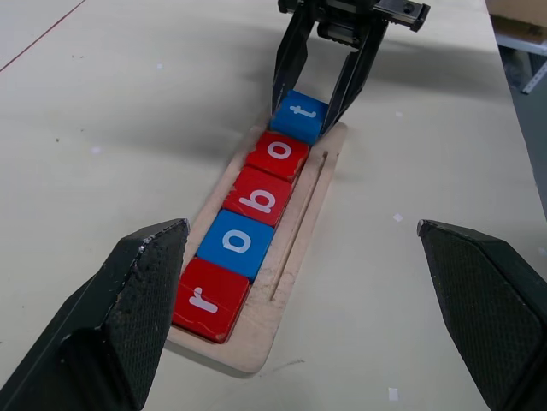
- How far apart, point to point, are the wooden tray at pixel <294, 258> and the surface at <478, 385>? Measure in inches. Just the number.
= 3.9
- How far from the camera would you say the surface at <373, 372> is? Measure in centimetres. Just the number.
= 14.2
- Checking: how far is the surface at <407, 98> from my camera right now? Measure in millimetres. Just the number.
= 250
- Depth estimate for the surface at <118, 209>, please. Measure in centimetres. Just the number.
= 17.0
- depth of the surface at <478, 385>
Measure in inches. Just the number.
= 2.9
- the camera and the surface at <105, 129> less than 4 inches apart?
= No.
